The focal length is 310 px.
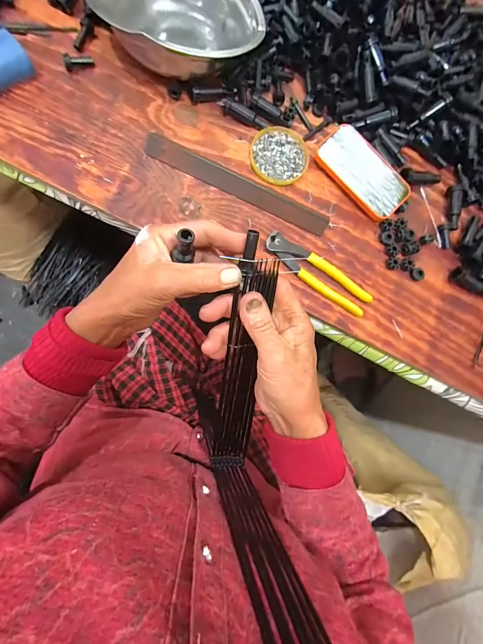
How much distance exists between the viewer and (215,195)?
43.9 cm

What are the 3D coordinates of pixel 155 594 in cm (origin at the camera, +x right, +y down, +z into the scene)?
(-4.4, 13.9, 16.1)

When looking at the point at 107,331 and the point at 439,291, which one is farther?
the point at 439,291

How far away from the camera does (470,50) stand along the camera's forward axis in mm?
522

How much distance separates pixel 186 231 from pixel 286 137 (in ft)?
1.039

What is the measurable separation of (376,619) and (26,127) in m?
0.649

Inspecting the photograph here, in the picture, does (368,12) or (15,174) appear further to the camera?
(368,12)

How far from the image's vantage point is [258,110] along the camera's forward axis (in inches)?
17.70

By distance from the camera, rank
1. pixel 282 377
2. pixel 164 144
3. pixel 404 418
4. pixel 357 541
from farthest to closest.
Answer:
pixel 404 418 > pixel 164 144 > pixel 357 541 > pixel 282 377

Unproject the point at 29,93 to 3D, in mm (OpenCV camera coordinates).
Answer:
(-282, -303, 417)

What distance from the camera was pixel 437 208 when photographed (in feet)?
1.663

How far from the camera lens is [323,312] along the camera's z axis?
0.437 meters

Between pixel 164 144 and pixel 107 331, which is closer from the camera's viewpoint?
pixel 107 331

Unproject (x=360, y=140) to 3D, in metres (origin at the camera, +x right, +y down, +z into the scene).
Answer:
(0.174, -0.266, 0.461)

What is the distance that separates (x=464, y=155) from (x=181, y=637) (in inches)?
25.44

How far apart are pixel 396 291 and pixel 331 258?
11.1cm

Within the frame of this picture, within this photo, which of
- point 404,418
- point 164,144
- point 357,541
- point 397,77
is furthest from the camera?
point 404,418

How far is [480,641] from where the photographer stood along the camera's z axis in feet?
1.778

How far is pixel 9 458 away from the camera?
285 mm

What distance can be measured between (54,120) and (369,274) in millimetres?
481

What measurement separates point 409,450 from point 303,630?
814mm

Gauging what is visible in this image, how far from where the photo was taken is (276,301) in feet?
0.914

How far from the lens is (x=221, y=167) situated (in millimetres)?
432
